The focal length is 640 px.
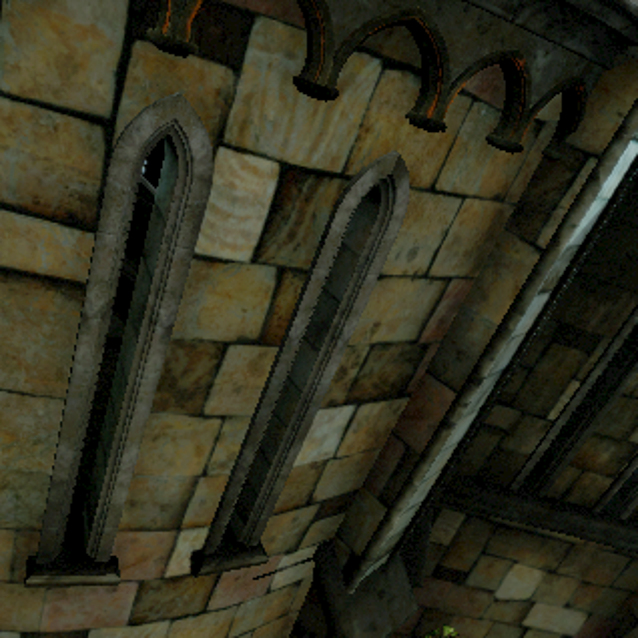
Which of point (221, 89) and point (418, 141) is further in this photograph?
point (418, 141)

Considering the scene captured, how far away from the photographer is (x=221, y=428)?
3.37m

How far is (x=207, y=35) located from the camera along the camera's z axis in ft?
7.94

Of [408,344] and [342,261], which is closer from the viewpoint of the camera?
[342,261]

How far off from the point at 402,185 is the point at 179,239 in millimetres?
1059

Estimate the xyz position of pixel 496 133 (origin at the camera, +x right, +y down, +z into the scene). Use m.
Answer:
(0.81, -0.84, 3.33)

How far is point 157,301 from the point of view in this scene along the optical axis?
2.82 m

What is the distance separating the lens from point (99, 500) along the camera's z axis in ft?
10.7

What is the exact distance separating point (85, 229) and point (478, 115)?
73.5 inches

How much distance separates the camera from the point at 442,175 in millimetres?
3307

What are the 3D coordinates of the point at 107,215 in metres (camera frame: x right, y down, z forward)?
(-0.84, -0.39, 2.53)

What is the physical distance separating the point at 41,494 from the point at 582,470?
535cm

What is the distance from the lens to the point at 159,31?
229cm

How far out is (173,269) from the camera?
9.02ft

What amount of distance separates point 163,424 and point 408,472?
1933mm

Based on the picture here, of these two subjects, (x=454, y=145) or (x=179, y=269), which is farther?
(x=454, y=145)

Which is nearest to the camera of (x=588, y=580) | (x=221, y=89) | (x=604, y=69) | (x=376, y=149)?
(x=221, y=89)

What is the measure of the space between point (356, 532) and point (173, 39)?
359 centimetres

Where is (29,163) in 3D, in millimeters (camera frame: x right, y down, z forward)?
(-1097, -572, 2417)

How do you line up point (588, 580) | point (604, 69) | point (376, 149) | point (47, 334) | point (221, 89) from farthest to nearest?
point (588, 580) → point (604, 69) → point (376, 149) → point (47, 334) → point (221, 89)

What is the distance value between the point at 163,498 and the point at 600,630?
634 centimetres

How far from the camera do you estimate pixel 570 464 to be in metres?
6.52

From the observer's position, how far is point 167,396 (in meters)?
3.10
